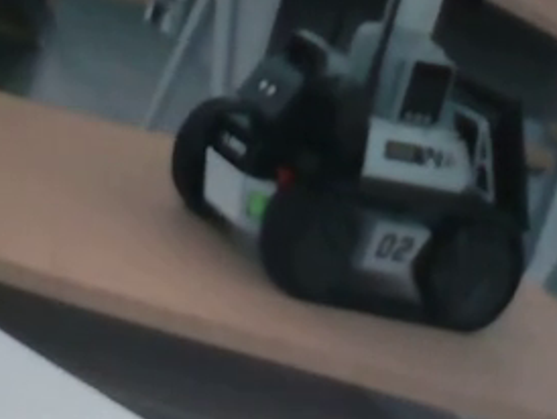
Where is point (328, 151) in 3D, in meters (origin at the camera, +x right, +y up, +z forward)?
(0.008, 0.009, 0.191)

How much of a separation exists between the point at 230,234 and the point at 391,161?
32 mm

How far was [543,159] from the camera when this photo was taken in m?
0.175

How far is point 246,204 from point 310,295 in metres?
0.019

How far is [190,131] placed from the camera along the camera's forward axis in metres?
0.207

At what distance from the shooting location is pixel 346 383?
18.8 centimetres

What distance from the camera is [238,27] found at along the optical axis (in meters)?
0.203

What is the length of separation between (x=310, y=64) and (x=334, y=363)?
4.7cm

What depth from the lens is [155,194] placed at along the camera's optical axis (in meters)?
0.211

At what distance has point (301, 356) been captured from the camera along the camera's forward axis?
0.632ft

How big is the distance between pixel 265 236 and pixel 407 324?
0.028 m

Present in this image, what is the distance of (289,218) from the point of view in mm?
195

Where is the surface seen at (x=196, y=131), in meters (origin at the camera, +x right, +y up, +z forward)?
(-0.014, 0.013, 0.206)

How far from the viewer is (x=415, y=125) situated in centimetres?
18.6

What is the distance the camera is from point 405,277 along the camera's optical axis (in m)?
0.185

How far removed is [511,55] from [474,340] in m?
0.042

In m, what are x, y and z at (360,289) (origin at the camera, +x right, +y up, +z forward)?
(0.013, -0.012, 0.189)
